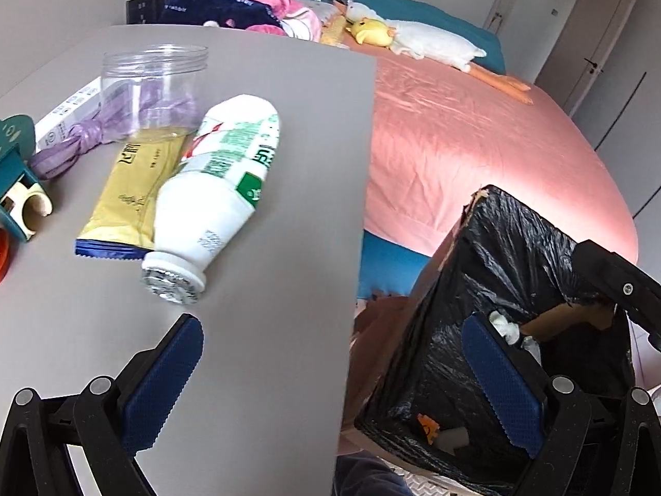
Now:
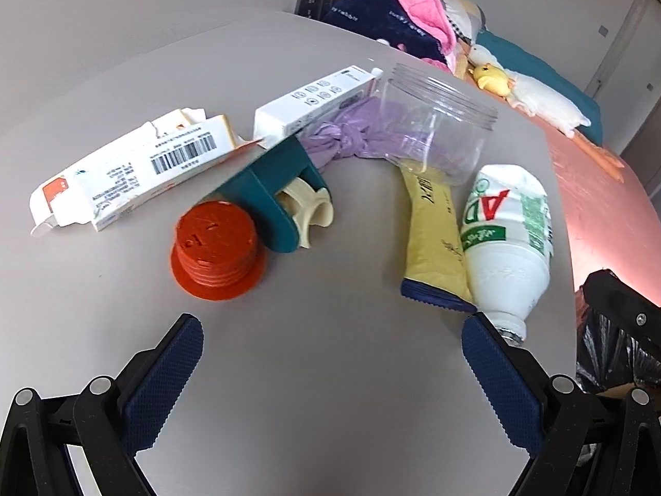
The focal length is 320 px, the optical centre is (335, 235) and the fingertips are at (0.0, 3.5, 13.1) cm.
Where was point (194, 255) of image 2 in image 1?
out of view
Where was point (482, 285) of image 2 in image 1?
[155, 227]
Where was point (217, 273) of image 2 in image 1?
out of view
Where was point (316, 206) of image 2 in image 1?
[25, 200]
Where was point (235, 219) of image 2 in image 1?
out of view
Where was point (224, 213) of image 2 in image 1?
out of view
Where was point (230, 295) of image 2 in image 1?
out of view
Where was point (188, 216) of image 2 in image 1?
out of view
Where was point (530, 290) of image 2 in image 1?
[198, 220]
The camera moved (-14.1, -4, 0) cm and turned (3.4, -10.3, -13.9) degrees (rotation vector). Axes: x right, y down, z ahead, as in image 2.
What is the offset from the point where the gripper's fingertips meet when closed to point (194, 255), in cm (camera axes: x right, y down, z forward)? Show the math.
Match in image 1: out of view, so can't triangulate
Depth ≈ 11.8 cm
Right of the camera ≈ -5.6 cm
Down from the camera ≈ 0.8 cm
From the fingertips = (right, down, depth) - fingertips = (-5.6, 0.8, 11.8) - (0.0, 3.5, 13.1) = (-5.6, -2.7, -1.3) cm
Between the fingers? no
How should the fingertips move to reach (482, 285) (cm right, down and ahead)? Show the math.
Match in image 1: (155, 227)
Lens distortion: too large to triangulate
Depth ≈ 15.6 cm
Right of the camera ≈ 7.8 cm
Down from the camera ≈ 2.6 cm
From the fingertips = (right, down, depth) - fingertips = (7.8, 2.6, 15.6) - (0.0, 3.5, 13.1) = (7.8, -0.9, 2.5) cm
Between the fingers? no
